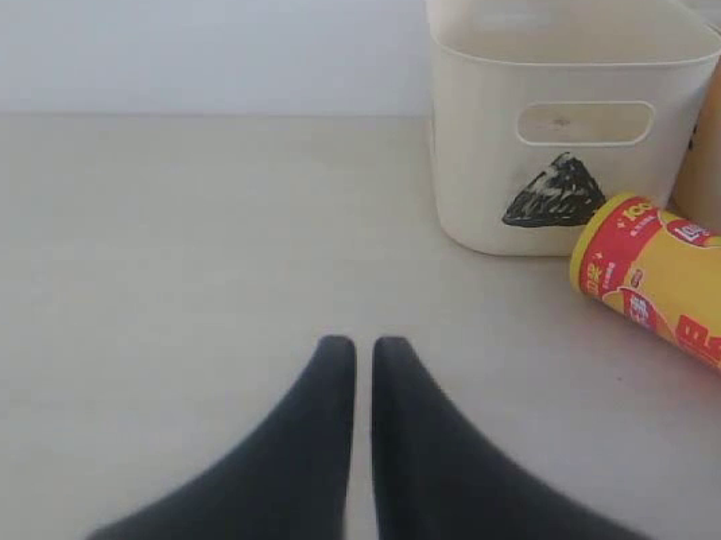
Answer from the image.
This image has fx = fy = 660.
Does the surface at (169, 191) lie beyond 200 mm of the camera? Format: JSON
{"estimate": true}
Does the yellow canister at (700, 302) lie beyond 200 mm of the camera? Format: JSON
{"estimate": true}
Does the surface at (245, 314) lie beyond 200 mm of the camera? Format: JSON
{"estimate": true}
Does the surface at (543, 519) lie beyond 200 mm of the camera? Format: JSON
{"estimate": false}
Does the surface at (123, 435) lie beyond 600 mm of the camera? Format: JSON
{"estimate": false}
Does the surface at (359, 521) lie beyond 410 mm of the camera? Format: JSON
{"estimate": false}
